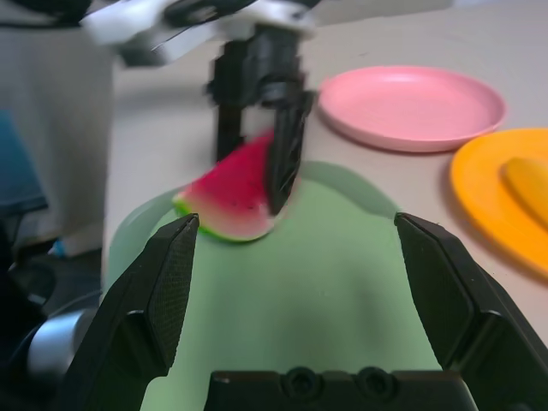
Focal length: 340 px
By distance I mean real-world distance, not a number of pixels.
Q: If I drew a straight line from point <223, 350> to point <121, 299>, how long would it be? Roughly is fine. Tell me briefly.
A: Point <223, 350> and point <121, 299> sit about 12 centimetres from each other.
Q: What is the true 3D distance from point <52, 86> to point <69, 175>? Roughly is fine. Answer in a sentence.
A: Measured point to point, point <52, 86> and point <69, 175> are 25 centimetres apart.
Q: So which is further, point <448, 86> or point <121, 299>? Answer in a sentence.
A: Between point <121, 299> and point <448, 86>, the one that lies farther from the camera is point <448, 86>.
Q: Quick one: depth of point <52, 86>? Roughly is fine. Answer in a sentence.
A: From where the picture was taken, point <52, 86> is about 77 centimetres away.
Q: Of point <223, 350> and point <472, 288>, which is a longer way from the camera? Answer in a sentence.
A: Of point <223, 350> and point <472, 288>, the one farther from the camera is point <223, 350>.
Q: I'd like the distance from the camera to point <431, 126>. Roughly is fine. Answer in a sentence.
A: Relative to the camera, point <431, 126> sits at a depth of 35 centimetres.
